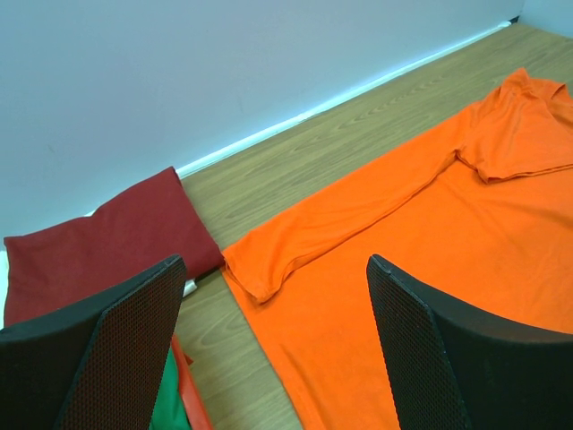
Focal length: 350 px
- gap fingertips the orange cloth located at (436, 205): 38.8 cm.
